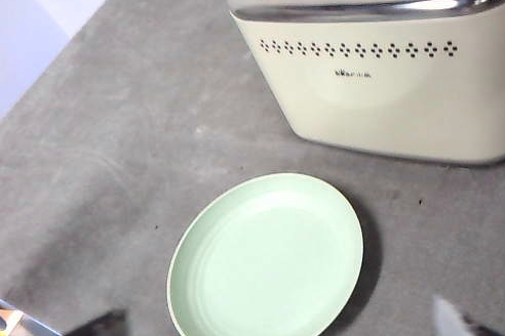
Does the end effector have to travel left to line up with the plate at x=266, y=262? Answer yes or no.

yes

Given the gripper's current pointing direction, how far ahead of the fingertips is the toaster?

0.246 m

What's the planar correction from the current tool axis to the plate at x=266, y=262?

left by 0.020 m / down by 0.120 m

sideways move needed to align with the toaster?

right by 0.096 m

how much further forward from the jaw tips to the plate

0.292 m

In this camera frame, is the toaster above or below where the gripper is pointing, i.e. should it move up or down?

up

